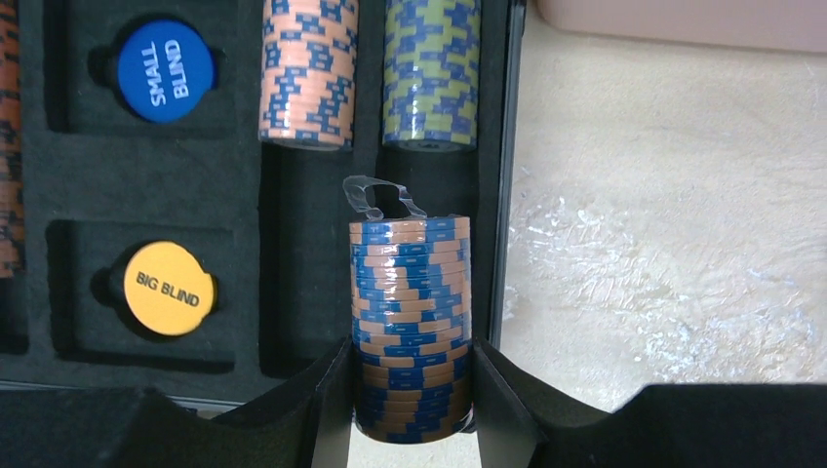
How much jaw opening does the blue button at <165, 60> require, in inches? Roughly is fine. 2 in
How wide is the yellow disc at <168, 285> where the fingers would close on it, in inches? Roughly is fine. 2 in
